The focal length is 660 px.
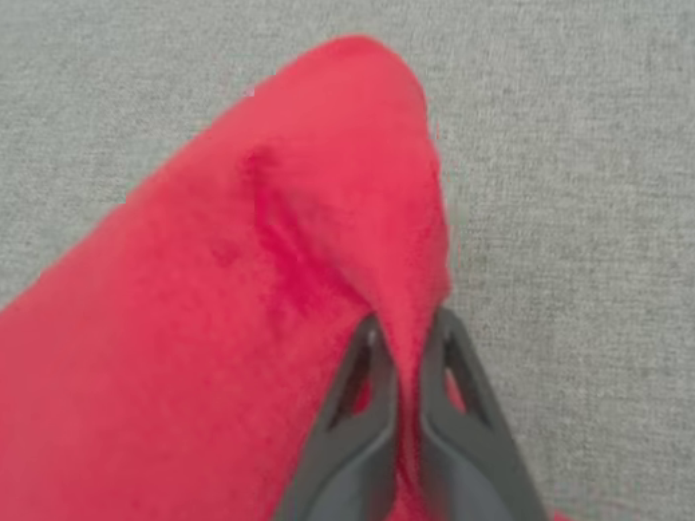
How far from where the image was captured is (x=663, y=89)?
7.67 inches

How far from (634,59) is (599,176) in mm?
46

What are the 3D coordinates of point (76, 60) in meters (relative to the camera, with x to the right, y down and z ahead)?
(-0.104, -0.077, 0.260)

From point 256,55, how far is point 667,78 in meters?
0.14

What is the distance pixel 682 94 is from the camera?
0.19 meters

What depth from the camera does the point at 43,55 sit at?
0.27m

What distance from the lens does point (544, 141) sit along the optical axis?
19.5 cm

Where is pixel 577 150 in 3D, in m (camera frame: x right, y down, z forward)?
(0.067, -0.032, 0.191)

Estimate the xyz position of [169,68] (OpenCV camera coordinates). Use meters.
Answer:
(-0.065, -0.070, 0.246)

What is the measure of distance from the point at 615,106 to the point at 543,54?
0.03m

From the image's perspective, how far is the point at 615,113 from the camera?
7.65 inches

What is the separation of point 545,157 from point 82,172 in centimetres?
15.3

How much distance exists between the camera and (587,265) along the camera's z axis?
0.17m

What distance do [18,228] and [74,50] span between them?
0.08 meters

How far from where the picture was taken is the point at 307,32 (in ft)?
0.79

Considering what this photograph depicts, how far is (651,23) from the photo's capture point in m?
0.21

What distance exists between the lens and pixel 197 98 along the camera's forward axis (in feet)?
0.77

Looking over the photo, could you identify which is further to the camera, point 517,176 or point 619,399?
point 517,176

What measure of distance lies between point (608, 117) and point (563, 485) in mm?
108
